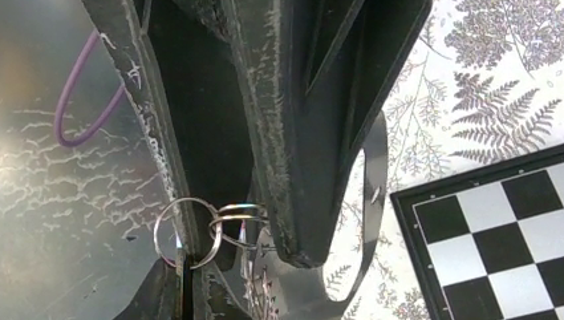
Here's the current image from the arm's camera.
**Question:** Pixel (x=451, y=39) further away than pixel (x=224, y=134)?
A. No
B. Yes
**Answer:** B.

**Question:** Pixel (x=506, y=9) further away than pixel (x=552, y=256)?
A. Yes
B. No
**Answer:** A.

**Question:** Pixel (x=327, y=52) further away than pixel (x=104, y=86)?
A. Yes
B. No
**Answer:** B.

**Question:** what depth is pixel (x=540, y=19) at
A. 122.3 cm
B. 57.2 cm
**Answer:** B.

